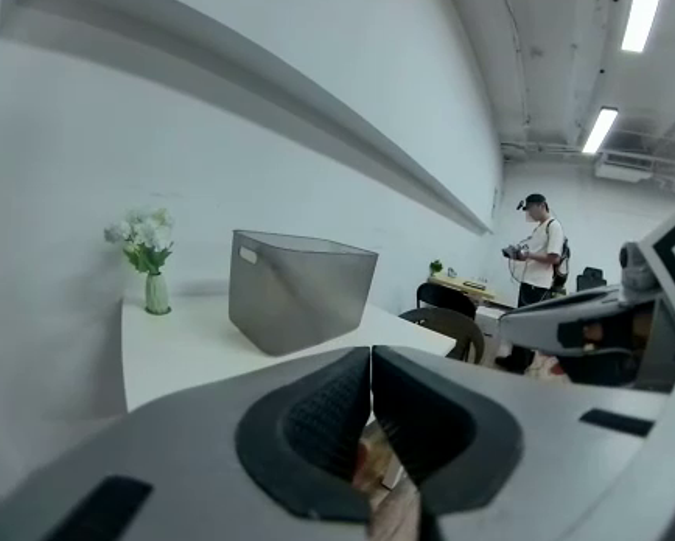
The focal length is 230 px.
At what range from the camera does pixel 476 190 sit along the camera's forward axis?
2295 millimetres

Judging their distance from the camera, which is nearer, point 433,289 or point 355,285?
point 355,285

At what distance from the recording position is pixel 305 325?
531 mm

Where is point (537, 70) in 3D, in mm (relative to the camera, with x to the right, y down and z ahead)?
(2278, -2223, 1493)

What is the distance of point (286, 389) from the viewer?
7.8 cm

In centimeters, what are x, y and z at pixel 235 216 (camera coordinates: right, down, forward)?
(-33.1, -16.4, 72.2)

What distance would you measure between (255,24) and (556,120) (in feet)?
13.792

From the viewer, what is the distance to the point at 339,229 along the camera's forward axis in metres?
1.092

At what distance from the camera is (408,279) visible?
1.819m

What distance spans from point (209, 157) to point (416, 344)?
2.674 ft

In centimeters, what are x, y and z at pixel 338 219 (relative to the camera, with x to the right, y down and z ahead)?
(0.1, -23.2, 106.5)

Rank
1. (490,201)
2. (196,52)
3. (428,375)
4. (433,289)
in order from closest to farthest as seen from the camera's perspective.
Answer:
(428,375), (196,52), (433,289), (490,201)

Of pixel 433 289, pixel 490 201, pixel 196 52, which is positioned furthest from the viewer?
pixel 490 201

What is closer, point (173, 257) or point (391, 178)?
point (173, 257)

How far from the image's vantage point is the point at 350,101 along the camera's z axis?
27.74 inches

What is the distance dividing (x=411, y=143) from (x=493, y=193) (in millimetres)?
3149

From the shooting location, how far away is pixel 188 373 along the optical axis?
1.240 ft

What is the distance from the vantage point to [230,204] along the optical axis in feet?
2.292

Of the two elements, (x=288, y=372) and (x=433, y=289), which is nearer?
(x=288, y=372)

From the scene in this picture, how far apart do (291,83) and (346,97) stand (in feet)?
0.652

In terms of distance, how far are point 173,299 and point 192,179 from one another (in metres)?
0.341

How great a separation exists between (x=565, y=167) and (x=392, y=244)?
4.503 m

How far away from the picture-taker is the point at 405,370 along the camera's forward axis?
9.1 centimetres
